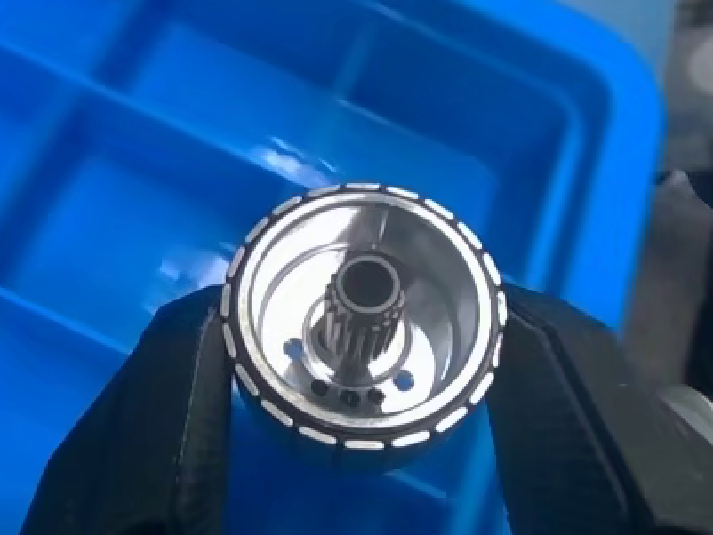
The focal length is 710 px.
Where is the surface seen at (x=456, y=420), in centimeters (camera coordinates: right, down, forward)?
(1.2, 1.9, 8.7)

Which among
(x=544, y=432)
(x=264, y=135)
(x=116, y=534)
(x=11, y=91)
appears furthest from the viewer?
(x=264, y=135)

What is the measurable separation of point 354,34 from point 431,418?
0.389 feet

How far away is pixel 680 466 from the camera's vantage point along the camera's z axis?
0.068 m

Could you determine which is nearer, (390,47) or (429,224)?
(429,224)

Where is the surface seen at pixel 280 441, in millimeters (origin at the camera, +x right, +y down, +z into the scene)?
(-10, 23, 91)

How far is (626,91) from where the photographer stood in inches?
6.62

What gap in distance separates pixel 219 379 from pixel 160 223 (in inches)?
3.59

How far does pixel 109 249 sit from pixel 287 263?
0.274ft

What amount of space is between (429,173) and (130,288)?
85mm

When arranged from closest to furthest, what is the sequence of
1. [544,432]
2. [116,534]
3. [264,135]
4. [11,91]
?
[116,534]
[544,432]
[11,91]
[264,135]

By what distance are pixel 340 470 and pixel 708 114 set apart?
0.398m

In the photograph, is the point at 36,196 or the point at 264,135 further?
the point at 264,135

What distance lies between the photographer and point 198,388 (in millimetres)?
76

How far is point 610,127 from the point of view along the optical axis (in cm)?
16.6

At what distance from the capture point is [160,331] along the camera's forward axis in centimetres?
8.6

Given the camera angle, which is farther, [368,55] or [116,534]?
[368,55]

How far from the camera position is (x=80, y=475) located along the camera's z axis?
0.213ft

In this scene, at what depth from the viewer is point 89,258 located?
0.530 ft

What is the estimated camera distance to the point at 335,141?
0.624ft

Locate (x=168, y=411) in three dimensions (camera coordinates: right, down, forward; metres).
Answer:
(-0.019, 0.015, 0.071)

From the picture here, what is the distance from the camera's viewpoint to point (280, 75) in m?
0.191

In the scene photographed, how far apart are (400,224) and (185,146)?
0.075 meters
